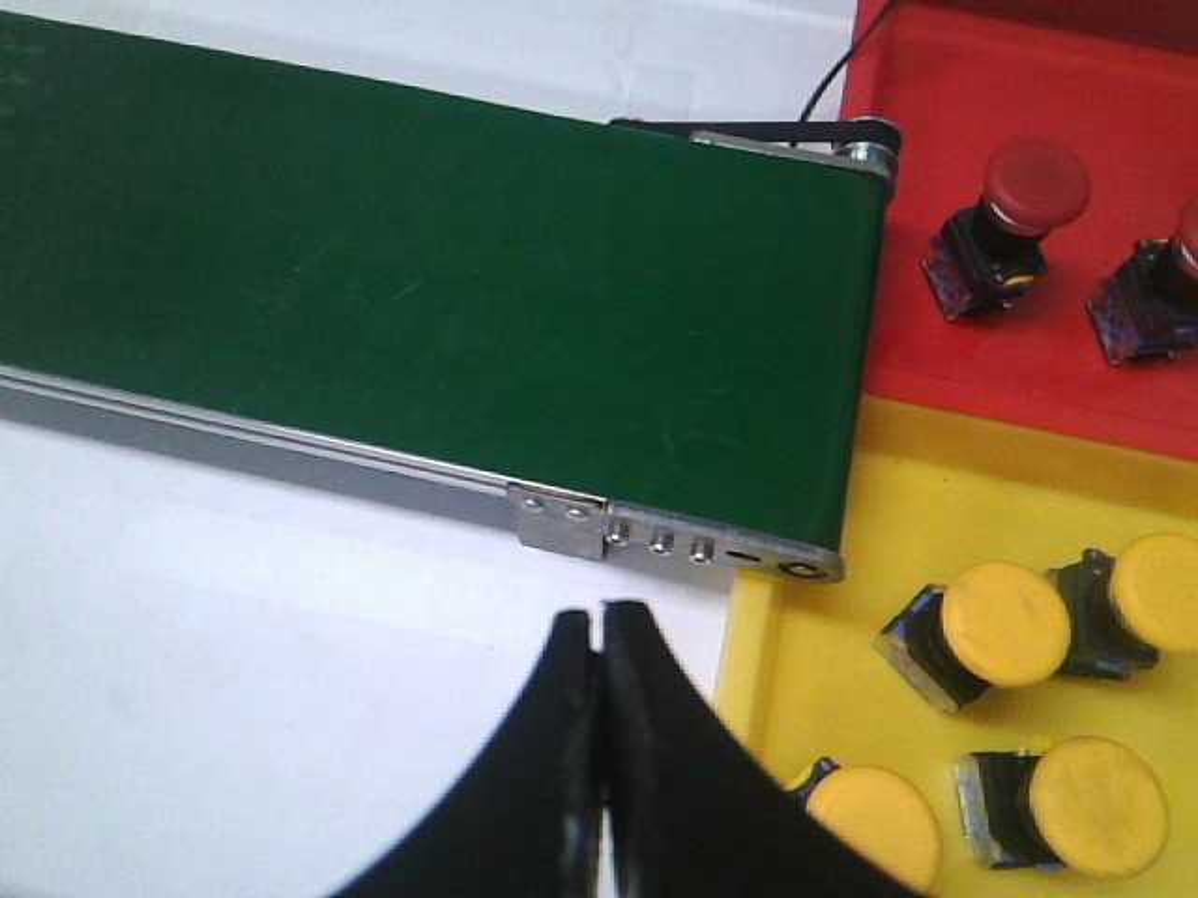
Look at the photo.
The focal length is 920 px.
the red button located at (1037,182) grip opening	3.6 centimeters
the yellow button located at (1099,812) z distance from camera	26.2 centimeters
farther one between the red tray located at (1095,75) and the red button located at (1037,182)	the red tray
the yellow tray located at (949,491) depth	37.4 centimeters
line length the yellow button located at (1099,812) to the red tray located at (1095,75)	35.5 centimeters
